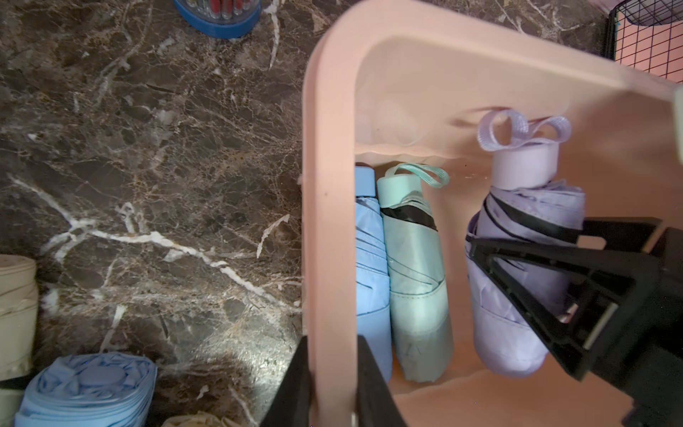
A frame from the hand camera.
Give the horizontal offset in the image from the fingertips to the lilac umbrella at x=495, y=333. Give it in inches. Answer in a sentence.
Lining my fingers up with the lilac umbrella at x=495, y=333 takes a sideways move of 4.1 in right.
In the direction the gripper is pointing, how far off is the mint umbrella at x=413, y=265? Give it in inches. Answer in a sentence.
The approach-axis offset between the TCP and the mint umbrella at x=413, y=265 is 3.0 in.
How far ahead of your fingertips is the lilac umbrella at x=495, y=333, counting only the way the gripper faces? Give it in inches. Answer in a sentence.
Along where the gripper points, the separation between its tips and the lilac umbrella at x=495, y=333 is 1.6 in.
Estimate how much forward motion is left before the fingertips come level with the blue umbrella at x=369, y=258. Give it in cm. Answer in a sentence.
In the pointing direction, the distance still to close between the jaws and the blue umbrella at x=369, y=258 is 7.6 cm.
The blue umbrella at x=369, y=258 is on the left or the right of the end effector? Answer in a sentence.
With respect to the fingers, the blue umbrella at x=369, y=258 is located on the right.
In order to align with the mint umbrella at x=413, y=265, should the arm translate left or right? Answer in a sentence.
In this image, the mint umbrella at x=413, y=265 sits on the gripper's right.
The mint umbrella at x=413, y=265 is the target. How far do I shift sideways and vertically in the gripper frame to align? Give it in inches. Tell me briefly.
Go 2.3 in right and 0.9 in down.
